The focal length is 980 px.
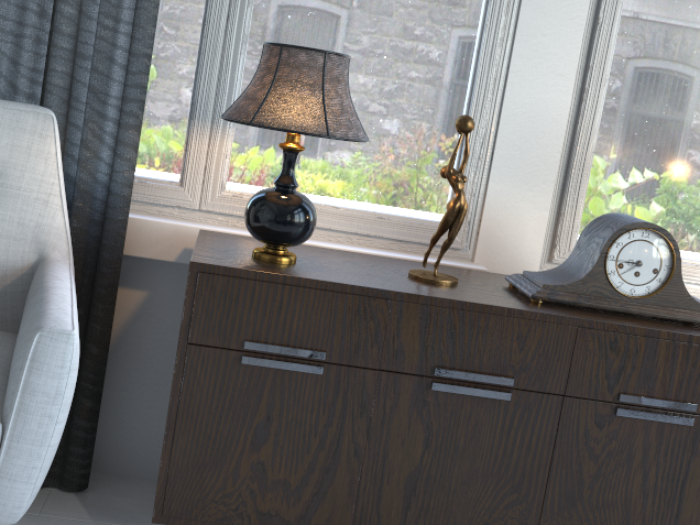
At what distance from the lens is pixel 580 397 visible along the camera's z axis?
1.81 meters

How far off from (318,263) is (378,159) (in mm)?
422

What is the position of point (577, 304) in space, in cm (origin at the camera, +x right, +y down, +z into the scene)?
(42, 8, 183)

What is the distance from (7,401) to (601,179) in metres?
1.42

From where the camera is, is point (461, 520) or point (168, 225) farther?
point (168, 225)

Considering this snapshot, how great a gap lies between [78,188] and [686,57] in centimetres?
138

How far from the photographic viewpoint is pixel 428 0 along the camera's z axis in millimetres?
2148

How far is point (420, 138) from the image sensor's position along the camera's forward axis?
2.20 metres

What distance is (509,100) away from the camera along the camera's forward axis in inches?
86.1

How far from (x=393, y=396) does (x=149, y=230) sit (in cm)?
67

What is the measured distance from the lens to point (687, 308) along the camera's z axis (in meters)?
1.88

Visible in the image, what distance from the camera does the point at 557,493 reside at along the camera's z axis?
72.0 inches

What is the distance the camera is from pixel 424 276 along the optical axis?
1867 millimetres

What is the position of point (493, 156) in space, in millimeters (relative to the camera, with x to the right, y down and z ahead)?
(322, -239, 2206)

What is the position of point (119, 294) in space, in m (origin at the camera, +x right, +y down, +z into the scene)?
(-0.52, 0.07, 2.17)

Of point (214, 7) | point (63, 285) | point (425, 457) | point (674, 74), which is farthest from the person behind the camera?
point (674, 74)

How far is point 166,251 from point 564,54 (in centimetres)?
98

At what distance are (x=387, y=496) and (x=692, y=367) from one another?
598 mm

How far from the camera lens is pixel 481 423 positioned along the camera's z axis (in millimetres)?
1790

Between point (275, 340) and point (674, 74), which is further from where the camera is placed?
point (674, 74)

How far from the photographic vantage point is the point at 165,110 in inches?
83.9

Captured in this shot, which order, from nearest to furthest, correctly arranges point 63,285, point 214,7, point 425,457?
point 63,285, point 425,457, point 214,7
